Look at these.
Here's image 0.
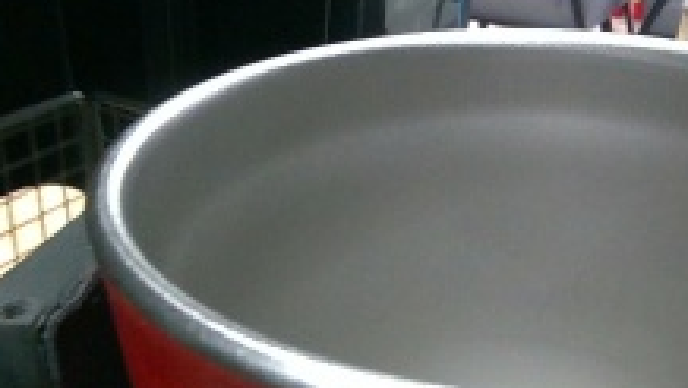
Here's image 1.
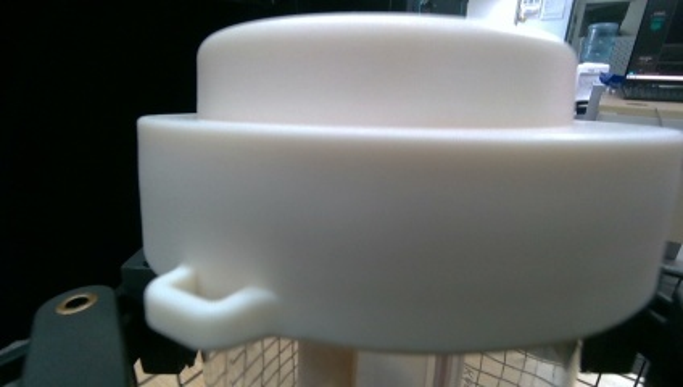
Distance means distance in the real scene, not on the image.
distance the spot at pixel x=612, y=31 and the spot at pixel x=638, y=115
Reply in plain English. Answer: Going straight from the spot at pixel x=612, y=31 to the spot at pixel x=638, y=115 covers 3.16 m.
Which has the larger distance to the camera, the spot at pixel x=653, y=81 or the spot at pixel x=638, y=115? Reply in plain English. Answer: Of the spot at pixel x=653, y=81 and the spot at pixel x=638, y=115, the more distant from the viewpoint is the spot at pixel x=653, y=81.
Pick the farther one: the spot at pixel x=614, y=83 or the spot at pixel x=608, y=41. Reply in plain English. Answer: Comparing the spot at pixel x=614, y=83 with the spot at pixel x=608, y=41, the object at greater depth is the spot at pixel x=608, y=41.
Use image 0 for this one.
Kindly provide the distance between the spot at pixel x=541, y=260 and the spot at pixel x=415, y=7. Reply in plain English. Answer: The vector from the spot at pixel x=541, y=260 to the spot at pixel x=415, y=7 has a length of 1.54 m.
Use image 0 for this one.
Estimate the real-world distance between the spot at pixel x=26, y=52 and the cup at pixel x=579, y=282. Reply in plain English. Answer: distance from the spot at pixel x=26, y=52 to the cup at pixel x=579, y=282 is roughly 1.30 m
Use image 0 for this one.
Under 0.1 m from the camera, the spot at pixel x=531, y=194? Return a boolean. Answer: False
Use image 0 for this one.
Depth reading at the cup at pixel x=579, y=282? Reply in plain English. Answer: The estimated depth of the cup at pixel x=579, y=282 from the camera is 0.13 m.
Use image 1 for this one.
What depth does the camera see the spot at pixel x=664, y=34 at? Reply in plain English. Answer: The z-distance from the camera to the spot at pixel x=664, y=34 is 1.29 m.
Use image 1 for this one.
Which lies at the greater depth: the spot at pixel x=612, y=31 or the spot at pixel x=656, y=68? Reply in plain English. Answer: Given the spot at pixel x=612, y=31 and the spot at pixel x=656, y=68, the farther one from the lens is the spot at pixel x=612, y=31.
